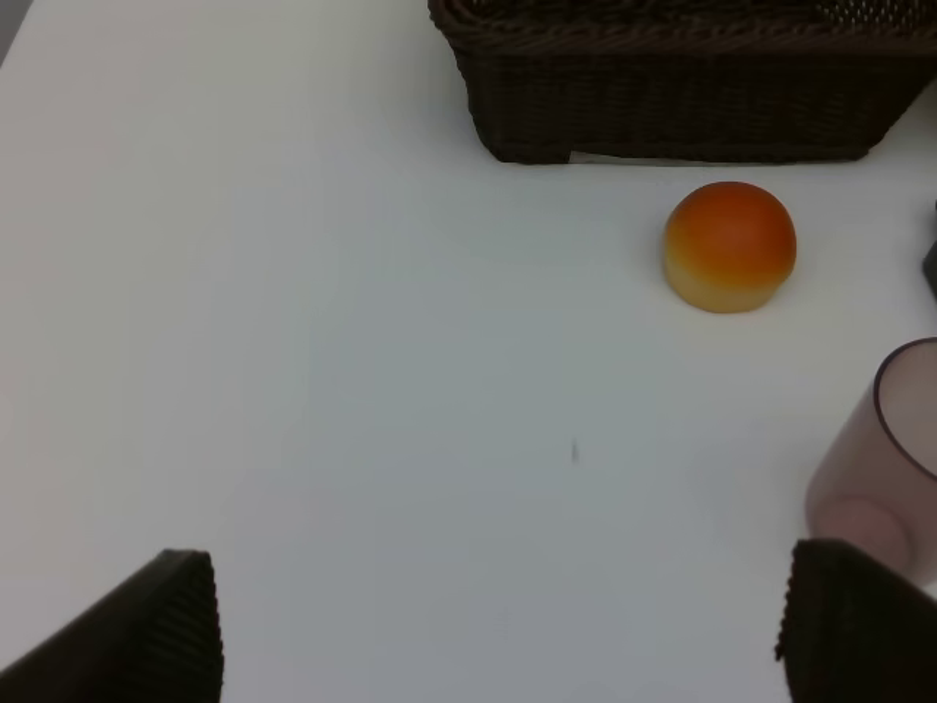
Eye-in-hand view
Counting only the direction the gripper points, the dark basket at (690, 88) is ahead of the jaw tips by 379 mm.
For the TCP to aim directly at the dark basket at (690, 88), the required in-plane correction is 110 mm to the right and 22 mm up.
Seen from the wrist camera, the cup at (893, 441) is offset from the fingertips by 138 mm to the right.
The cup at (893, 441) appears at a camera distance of 301 mm.
